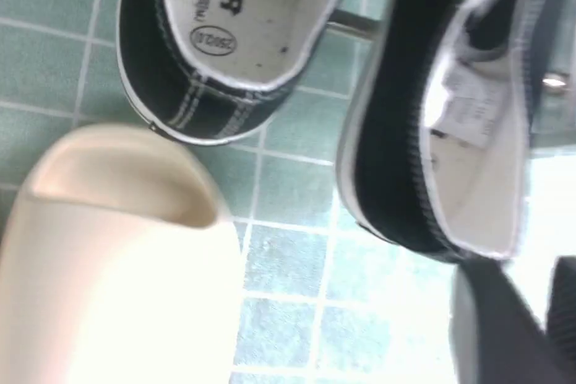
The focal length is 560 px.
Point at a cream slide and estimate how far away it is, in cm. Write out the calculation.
Position in the image: (120, 274)
Endpoints: (0, 254), (239, 254)
Apparent span = 239 − 0 = 239 px
Real span ≈ 10.8 cm
Depth = focal length × real span ÷ apparent span = 560 × 10.8 ÷ 239 = 25.3 cm
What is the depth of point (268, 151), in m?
0.314
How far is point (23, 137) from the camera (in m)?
0.275
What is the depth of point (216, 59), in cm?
20.9
